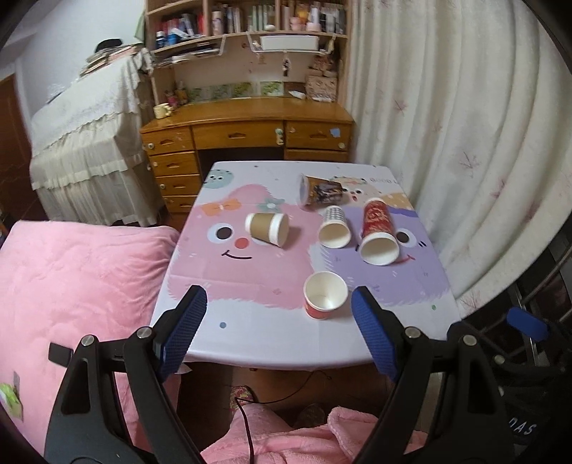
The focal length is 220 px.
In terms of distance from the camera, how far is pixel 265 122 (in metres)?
1.064

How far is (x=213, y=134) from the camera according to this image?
110.3cm

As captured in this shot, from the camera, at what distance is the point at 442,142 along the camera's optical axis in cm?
45.5

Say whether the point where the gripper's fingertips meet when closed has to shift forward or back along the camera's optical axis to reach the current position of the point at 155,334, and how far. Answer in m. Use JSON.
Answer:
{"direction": "back", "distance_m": 0.061}

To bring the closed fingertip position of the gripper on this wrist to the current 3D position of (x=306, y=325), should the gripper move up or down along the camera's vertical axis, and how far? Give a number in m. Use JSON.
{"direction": "down", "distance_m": 0.153}

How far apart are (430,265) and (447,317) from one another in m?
0.149

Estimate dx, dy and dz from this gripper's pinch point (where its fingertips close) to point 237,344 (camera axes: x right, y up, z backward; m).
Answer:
(-0.078, -0.183, -0.222)

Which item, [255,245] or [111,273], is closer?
[255,245]

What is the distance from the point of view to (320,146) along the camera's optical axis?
113.6 centimetres

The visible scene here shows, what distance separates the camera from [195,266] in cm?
47.4

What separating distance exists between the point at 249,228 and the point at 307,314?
0.759 ft

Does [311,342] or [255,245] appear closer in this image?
[311,342]

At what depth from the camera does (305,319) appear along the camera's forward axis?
39.0cm

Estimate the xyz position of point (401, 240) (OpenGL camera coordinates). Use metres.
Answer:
(0.327, -0.039, -0.530)

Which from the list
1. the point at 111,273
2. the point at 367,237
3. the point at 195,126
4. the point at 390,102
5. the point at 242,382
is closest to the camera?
the point at 367,237

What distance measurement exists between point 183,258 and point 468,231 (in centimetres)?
67.4

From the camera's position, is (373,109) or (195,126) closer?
(373,109)

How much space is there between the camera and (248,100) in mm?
1361

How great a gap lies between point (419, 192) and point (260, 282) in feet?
1.916

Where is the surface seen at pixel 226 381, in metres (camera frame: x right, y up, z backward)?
(-0.254, -0.737, -0.828)

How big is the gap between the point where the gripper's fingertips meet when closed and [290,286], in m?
0.325

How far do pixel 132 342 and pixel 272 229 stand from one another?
16.43 inches

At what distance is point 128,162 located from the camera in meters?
1.123

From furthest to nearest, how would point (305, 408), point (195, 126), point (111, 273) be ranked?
point (195, 126), point (305, 408), point (111, 273)

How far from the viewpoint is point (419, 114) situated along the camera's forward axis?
0.523m

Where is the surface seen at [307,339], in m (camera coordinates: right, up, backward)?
(0.049, -0.208, -0.361)

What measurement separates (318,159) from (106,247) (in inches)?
44.64
